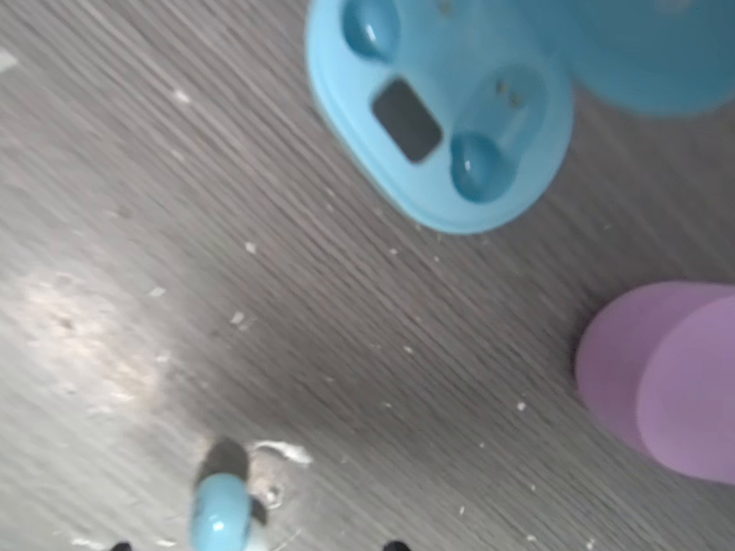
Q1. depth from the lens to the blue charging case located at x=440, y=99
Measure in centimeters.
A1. It's 9.5cm away.

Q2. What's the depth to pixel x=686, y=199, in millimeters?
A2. It's about 129mm away.

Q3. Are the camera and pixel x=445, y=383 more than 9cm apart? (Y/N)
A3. Y

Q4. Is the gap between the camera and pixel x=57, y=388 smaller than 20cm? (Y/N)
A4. Y

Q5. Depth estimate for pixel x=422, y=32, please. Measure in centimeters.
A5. The depth is 9.2cm.

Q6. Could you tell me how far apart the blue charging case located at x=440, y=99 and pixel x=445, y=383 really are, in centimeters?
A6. Roughly 6.6cm.

